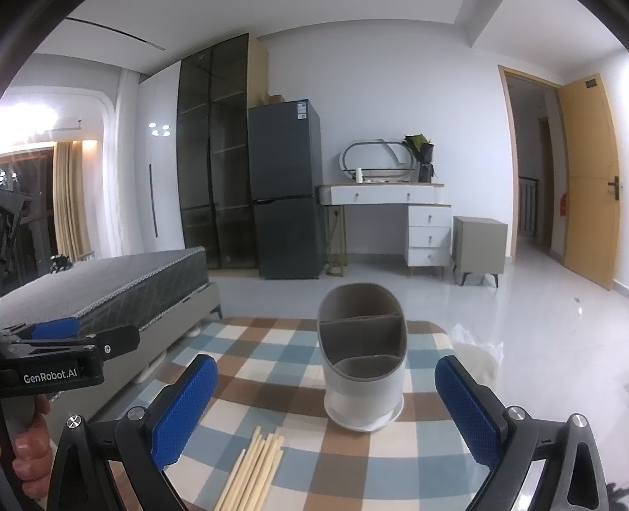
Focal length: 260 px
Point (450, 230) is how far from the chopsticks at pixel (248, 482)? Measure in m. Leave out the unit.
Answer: 1.99
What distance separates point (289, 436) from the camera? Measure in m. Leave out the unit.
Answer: 0.29
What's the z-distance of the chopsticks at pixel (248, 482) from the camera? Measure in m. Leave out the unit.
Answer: 0.21
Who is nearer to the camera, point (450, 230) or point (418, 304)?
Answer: point (418, 304)
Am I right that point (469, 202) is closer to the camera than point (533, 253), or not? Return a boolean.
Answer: true
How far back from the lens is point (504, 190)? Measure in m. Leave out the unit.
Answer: 1.95
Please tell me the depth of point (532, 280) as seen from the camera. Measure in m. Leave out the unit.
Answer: 1.64
